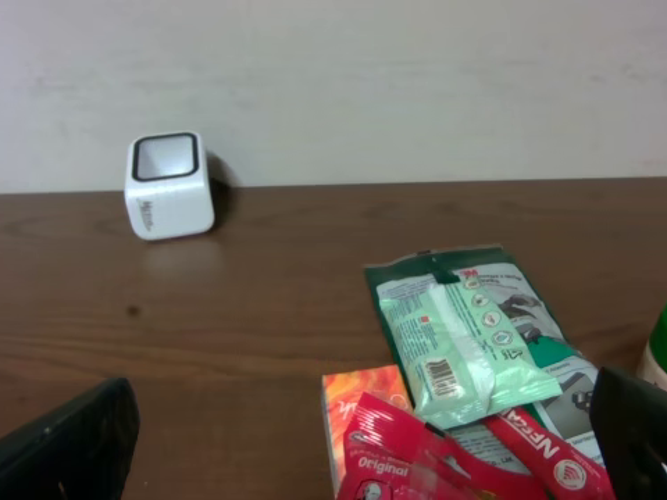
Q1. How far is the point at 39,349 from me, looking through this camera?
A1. 371 millimeters

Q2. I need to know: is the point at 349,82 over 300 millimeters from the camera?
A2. yes

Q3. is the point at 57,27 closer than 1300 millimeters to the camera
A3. yes

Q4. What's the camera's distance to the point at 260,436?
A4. 285 millimeters

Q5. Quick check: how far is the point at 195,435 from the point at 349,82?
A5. 430 millimeters

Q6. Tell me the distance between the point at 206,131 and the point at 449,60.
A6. 321 millimeters

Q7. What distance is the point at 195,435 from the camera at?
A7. 290 millimeters

